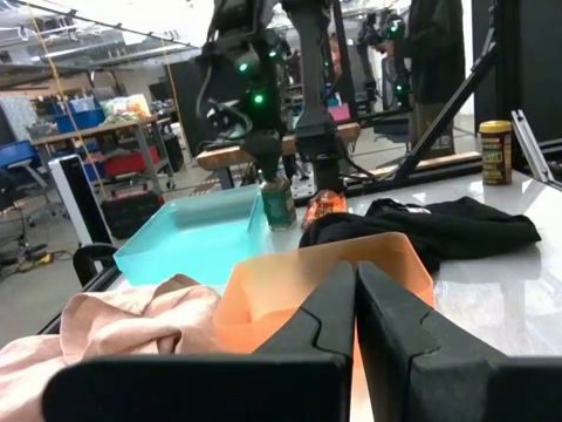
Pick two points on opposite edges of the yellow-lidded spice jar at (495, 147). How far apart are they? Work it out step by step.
Physical size: about 11.2 cm
Endpoints: (495, 121), (495, 184)
Size in the image = 184 - 121 = 63 px
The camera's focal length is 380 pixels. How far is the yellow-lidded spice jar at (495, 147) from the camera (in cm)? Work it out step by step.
Distance from the camera = focal length * physical size / size in the image = 380 * 11.2 / 63 = 67.6 cm
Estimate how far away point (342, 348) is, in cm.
5.9
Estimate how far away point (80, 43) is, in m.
4.077
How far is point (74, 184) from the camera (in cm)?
205.5
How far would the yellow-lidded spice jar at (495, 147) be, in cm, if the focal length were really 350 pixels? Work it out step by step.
Distance from the camera = focal length * physical size / size in the image = 350 * 11.2 / 63 = 62.2 cm
